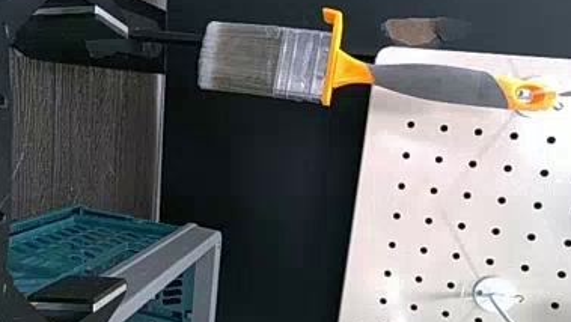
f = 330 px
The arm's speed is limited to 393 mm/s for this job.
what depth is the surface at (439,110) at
0.304 m.
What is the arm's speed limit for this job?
The arm's speed limit is 393 mm/s.
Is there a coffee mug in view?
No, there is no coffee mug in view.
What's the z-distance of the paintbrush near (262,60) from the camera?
0.238 m.
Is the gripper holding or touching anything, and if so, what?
No, nothing clearly.
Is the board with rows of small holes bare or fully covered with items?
The board is mostly bare, with most of its holes uncovered.
